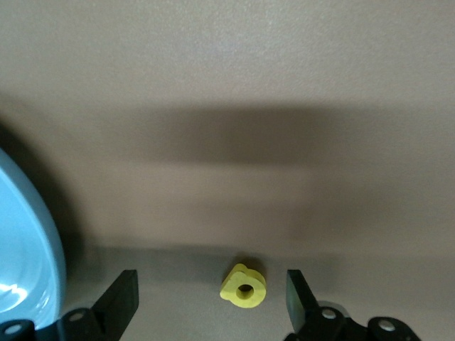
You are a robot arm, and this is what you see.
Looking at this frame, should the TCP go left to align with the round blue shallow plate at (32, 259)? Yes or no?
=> Yes
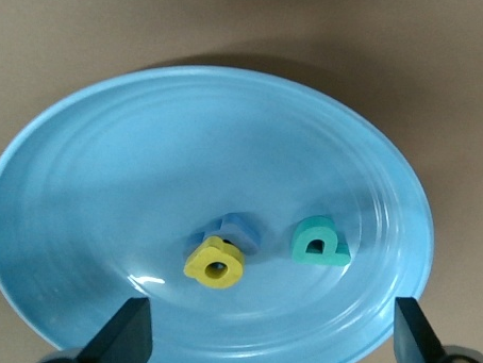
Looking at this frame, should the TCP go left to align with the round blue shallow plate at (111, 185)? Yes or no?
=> Yes
